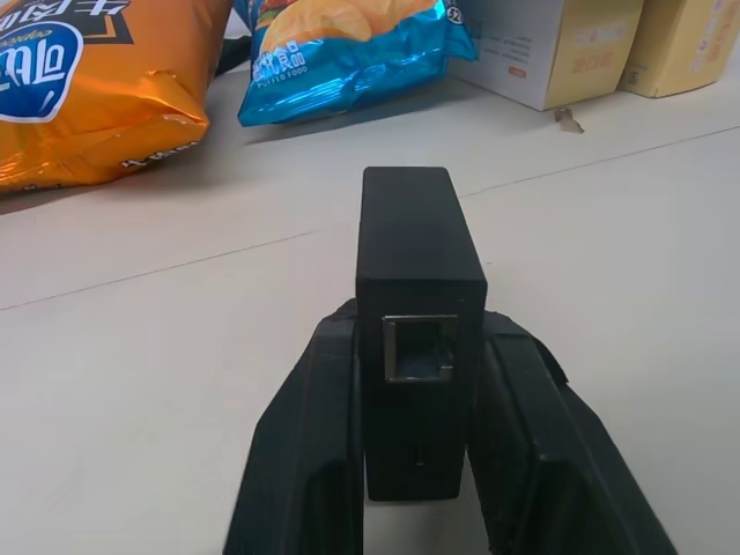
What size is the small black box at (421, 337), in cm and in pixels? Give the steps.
Physical size ≈ 6.9 cm
Endpoints: (421, 168), (421, 498)
Apparent size = 498 - 168 = 330 px
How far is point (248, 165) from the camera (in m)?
0.242
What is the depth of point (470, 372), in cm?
7.4
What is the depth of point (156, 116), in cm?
19.5
